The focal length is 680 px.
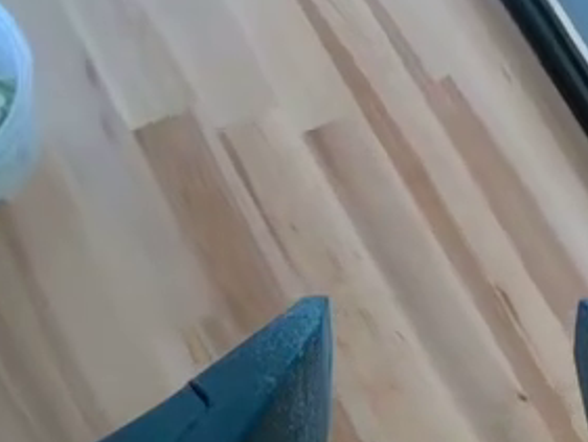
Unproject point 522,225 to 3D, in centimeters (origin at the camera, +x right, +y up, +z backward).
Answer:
(15.3, -0.3, -43.6)

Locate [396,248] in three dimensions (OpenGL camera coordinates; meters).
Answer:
(0.065, -0.017, -0.421)

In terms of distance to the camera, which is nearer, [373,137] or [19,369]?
[19,369]

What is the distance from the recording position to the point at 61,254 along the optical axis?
395mm

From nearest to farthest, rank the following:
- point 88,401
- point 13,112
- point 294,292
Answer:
point 13,112
point 88,401
point 294,292

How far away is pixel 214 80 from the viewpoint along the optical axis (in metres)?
0.434

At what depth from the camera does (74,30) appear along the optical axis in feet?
1.411

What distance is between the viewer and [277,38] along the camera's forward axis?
0.447 meters

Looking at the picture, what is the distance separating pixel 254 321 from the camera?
39.8 centimetres

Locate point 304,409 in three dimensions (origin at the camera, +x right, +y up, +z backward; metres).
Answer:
(0.002, -0.024, -0.087)

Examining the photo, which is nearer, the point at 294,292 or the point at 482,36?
the point at 294,292

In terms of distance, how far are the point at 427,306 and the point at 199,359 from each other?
0.452 feet

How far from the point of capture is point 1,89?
1.124 feet

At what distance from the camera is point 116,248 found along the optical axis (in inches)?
15.74

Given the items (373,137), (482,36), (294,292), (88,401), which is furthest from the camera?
(482,36)

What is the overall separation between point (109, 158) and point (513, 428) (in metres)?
0.290

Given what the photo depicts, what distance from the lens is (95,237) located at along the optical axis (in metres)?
0.400

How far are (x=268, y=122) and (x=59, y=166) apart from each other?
0.402ft

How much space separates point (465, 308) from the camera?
41.7cm

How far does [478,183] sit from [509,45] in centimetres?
11.2

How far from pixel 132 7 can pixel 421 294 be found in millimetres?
254
